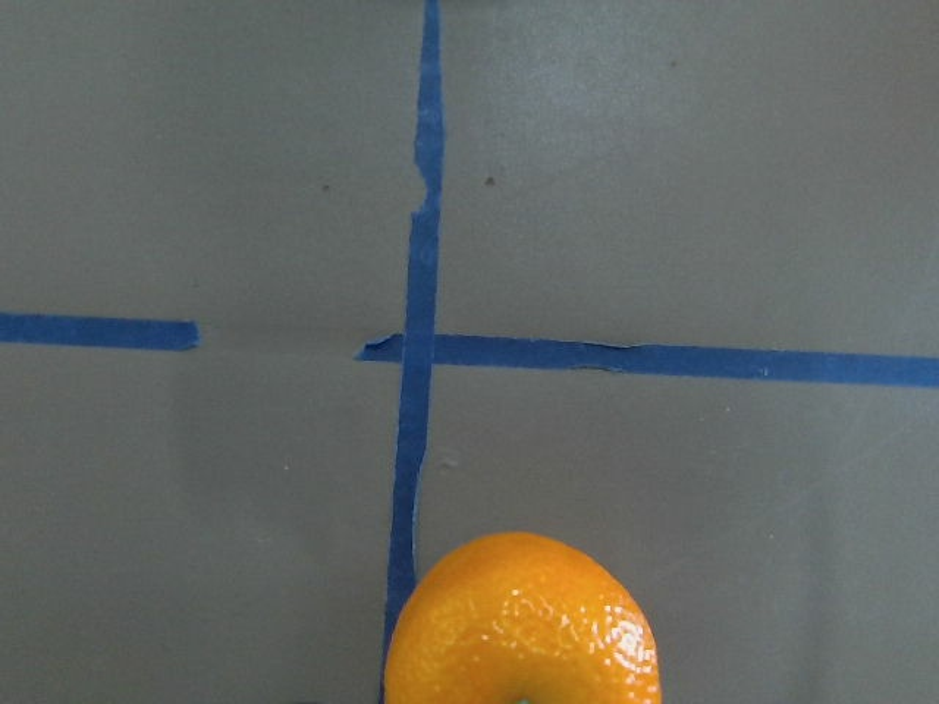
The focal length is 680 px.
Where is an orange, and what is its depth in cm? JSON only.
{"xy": [517, 619], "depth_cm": 16.5}
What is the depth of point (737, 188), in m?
0.23
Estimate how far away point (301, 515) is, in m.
0.22
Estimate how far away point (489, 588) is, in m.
0.17
